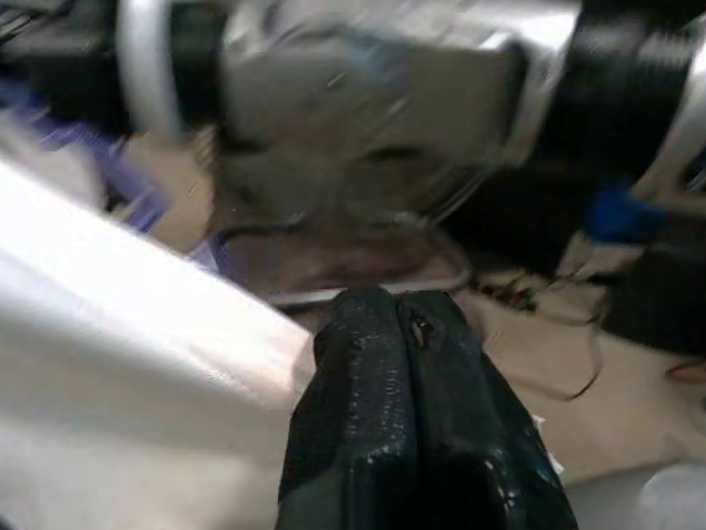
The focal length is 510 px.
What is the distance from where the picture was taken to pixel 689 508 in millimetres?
308

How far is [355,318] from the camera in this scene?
74 millimetres

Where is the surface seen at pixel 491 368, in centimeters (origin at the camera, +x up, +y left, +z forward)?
(-1.4, -1.9, 6.8)

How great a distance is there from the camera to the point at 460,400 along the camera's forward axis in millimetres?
63

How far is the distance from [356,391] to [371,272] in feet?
2.684

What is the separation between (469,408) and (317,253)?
83.7 centimetres

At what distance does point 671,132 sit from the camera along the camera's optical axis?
0.527 feet

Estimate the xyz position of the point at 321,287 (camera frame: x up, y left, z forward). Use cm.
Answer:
(-3.8, 5.2, 84.3)

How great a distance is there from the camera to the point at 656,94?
158 mm

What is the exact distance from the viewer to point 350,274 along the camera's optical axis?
34.28 inches

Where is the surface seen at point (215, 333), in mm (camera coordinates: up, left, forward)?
(-14, 28, 102)

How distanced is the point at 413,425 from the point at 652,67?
0.150 meters

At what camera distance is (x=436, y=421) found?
62 mm

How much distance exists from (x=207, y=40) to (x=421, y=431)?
156 mm

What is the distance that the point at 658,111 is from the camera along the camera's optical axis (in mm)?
159

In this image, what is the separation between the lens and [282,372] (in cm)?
10.1
